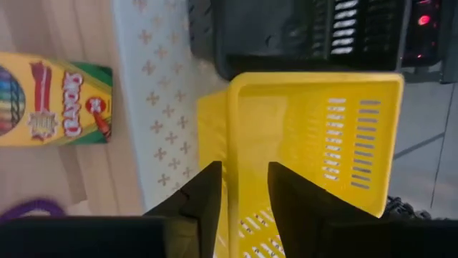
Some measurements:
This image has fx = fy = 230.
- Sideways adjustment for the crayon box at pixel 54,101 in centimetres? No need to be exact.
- Left: 15 cm.
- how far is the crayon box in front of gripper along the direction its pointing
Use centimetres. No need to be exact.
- 9 cm.
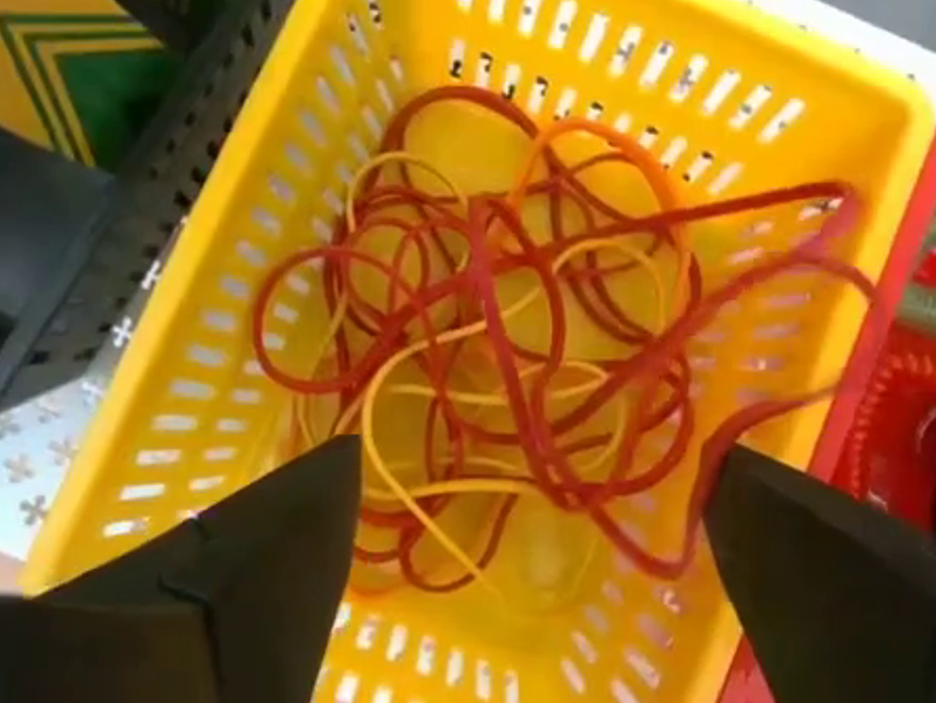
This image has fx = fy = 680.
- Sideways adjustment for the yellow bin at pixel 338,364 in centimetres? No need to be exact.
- Left: 4 cm.
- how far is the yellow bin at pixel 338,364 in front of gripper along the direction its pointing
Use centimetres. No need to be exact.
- 5 cm.
